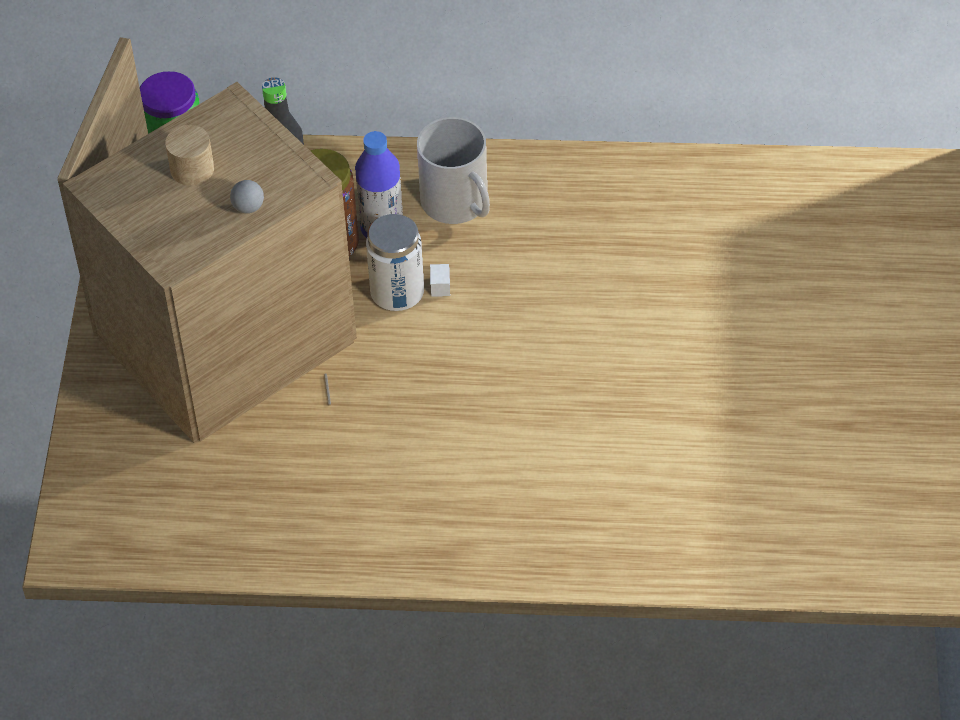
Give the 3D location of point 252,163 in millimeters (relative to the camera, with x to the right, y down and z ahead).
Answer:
(-275, -237, 3061)

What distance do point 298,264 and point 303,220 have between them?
73 mm

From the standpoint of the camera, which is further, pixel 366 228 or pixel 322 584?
pixel 366 228

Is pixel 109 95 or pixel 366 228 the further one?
pixel 366 228

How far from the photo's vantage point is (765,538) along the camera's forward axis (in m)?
3.088

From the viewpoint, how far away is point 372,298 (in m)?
3.318

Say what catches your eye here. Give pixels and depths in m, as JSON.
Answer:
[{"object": "bottle", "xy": [377, 181], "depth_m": 3.287}, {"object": "cylinder", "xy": [189, 155], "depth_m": 3.004}]

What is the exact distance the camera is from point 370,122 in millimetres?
4370

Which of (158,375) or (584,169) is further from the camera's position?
(584,169)

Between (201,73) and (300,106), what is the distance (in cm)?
19.5

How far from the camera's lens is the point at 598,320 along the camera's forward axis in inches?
129.78

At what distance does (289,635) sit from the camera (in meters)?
3.753

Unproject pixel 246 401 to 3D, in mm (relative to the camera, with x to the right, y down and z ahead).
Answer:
(-295, 52, 3204)

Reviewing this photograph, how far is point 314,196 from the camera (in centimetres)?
302.7

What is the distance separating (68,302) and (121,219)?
3.807ft

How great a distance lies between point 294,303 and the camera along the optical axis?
3.136 metres

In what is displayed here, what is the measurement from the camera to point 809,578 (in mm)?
3052

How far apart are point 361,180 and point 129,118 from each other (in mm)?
308
